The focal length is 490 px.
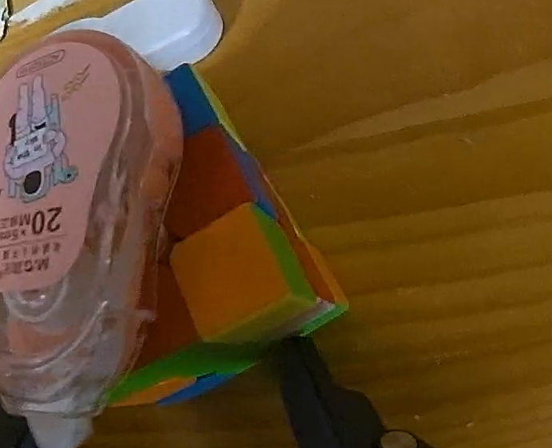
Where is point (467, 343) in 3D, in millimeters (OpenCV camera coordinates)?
(50, 30, 119)

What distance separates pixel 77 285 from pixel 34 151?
2.5 centimetres

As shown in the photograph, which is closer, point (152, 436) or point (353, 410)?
point (353, 410)

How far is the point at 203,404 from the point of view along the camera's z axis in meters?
0.13

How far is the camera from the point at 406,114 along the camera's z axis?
5.47 inches

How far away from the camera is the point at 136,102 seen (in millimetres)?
76

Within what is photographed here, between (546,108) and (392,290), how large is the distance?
0.07m

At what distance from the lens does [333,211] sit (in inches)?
5.42

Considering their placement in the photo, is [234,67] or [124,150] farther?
[234,67]

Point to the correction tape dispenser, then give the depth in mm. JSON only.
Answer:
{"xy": [61, 233], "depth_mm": 71}

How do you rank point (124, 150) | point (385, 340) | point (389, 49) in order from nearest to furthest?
point (124, 150) < point (385, 340) < point (389, 49)

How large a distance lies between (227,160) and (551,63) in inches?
4.31

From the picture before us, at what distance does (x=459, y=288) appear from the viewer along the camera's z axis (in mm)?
123

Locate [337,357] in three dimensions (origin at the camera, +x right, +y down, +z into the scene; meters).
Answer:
(0.017, 0.035, 0.127)

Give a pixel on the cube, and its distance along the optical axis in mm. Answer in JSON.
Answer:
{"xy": [238, 273], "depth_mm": 84}

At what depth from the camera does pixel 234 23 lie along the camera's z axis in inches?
6.49

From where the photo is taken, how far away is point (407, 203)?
13.3 centimetres

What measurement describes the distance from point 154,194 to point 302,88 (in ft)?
0.28

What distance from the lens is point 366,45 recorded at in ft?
0.48
